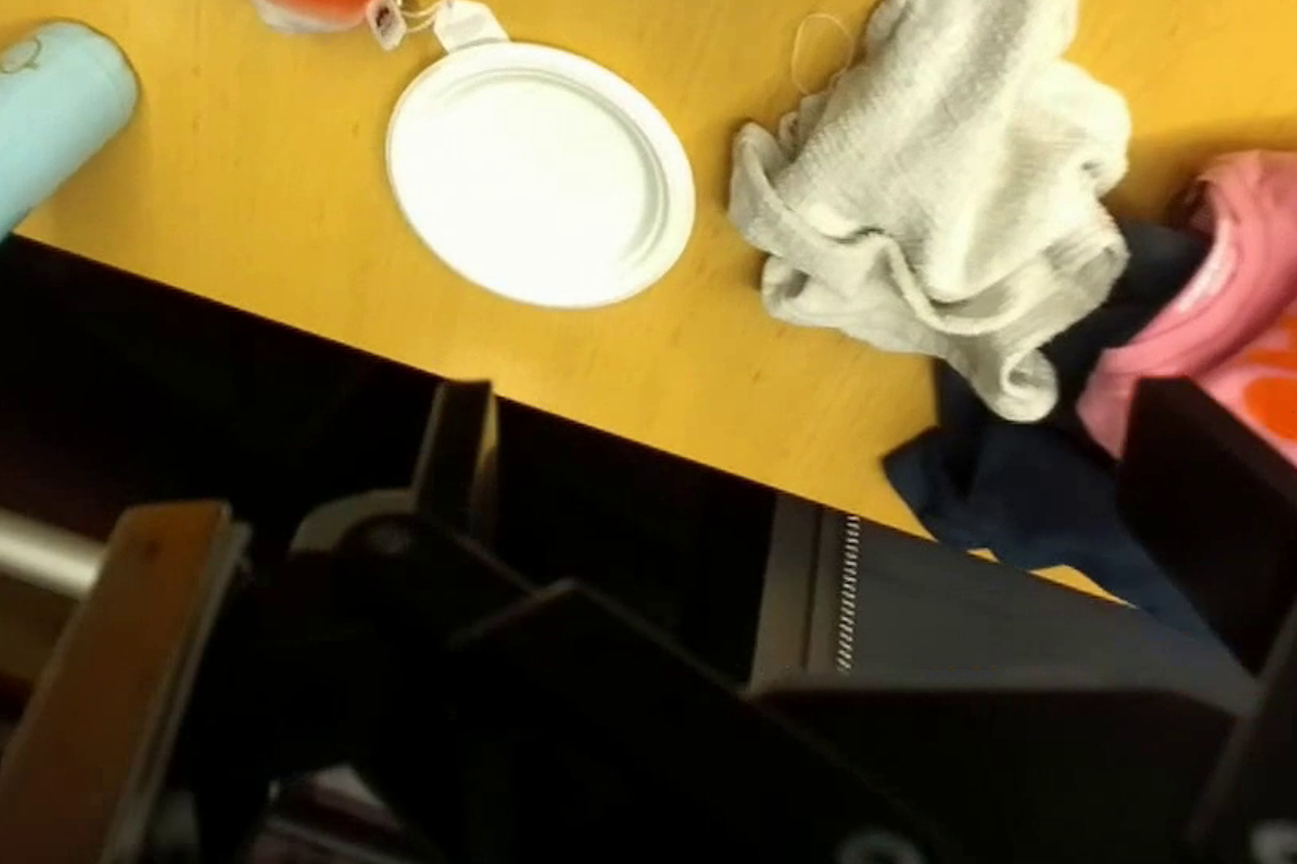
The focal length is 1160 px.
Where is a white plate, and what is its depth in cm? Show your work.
Position in the image: (541, 174)
Edges: (390, 125), (690, 225)
Size in pixels = √((690 - 390)² + (225 - 125)²) = 316 px
Real size ≈ 17.3 cm
Depth = focal length × real size / size in pixels = 1160 × 17.3 / 316 = 63.5 cm
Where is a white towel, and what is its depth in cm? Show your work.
Position in the image: (915, 198)
Edges: (855, 68), (1103, 298)
Size in pixels = √((1103 - 855)² + (298 - 68)²) = 338 px
Real size ≈ 15.2 cm
Depth = focal length × real size / size in pixels = 1160 × 15.2 / 338 = 52.2 cm
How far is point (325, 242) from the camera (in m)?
0.72
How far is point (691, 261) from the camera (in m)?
0.65
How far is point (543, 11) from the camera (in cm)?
57.5
